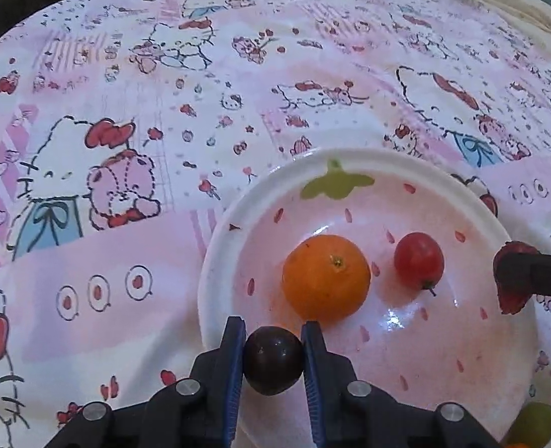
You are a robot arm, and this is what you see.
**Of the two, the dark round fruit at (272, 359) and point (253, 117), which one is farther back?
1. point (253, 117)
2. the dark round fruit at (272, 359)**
1

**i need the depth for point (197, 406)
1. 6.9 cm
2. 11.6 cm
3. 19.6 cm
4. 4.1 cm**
1

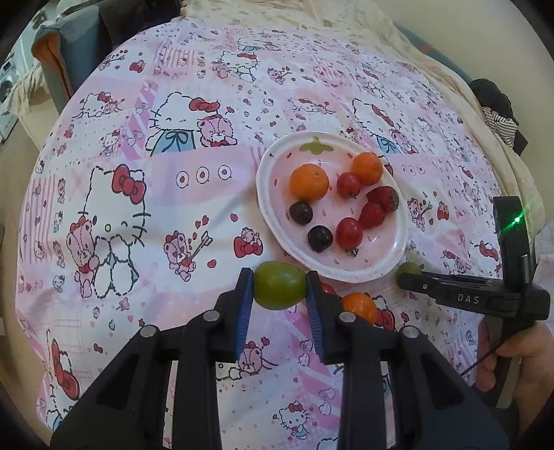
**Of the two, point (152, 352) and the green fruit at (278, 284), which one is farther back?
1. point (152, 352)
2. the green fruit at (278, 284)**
2

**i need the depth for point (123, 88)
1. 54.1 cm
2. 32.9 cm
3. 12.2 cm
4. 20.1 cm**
4

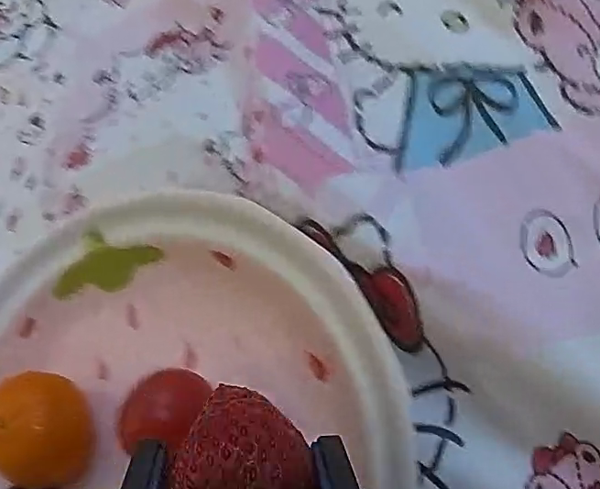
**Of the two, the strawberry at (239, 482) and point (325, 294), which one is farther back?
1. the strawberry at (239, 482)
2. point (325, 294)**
2

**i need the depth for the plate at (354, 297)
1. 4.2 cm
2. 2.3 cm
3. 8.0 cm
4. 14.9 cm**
4

